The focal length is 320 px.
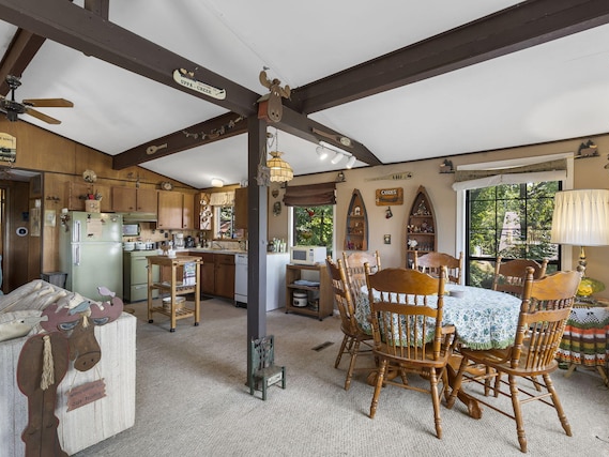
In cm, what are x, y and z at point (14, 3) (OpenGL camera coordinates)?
(-135, 105, -143)

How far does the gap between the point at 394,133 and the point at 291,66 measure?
1.58 meters

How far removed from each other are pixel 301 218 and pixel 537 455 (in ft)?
14.3

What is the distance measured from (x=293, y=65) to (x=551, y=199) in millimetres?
3175

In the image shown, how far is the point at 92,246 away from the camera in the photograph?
5.05m

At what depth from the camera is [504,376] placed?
119 inches

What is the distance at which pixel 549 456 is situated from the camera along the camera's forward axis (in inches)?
75.7

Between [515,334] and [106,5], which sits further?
[515,334]

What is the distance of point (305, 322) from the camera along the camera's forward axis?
4.54m

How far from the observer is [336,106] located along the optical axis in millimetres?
3145

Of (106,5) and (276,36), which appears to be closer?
(106,5)

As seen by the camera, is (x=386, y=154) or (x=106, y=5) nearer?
(x=106, y=5)

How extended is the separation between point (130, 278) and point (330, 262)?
4300 mm

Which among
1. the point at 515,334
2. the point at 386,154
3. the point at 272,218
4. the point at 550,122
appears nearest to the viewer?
the point at 515,334

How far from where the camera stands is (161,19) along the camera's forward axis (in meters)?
2.35

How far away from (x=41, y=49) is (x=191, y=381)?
338cm

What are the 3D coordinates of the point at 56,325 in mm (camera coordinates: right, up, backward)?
(-1223, -479, -1519)

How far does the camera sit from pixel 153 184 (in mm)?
6466

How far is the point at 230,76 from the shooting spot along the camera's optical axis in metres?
2.93

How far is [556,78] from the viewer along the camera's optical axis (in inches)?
102

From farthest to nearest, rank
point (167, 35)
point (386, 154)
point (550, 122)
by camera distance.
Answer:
point (386, 154) > point (550, 122) > point (167, 35)

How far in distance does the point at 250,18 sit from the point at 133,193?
4727mm

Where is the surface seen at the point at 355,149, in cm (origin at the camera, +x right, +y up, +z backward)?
(63, 98, -401)
